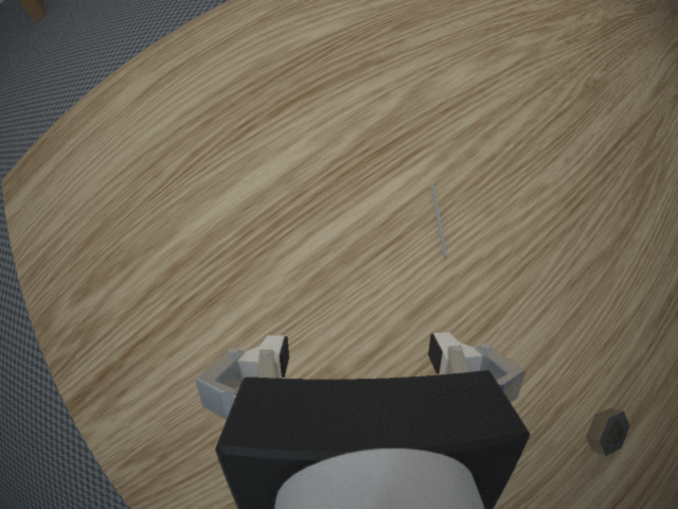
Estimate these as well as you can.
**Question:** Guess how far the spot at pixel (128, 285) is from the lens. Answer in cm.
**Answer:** About 24.7 cm from the camera.

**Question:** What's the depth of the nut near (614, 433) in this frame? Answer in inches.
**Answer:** Somewhere near 8.2 in.

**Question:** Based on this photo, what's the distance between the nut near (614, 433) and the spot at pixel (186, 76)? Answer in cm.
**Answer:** Around 55.9 cm.

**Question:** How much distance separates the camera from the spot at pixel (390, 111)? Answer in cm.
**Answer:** That's 28.1 cm.

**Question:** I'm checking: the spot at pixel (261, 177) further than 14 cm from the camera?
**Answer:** yes

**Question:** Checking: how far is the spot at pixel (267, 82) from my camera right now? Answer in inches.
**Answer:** Around 11.4 in.

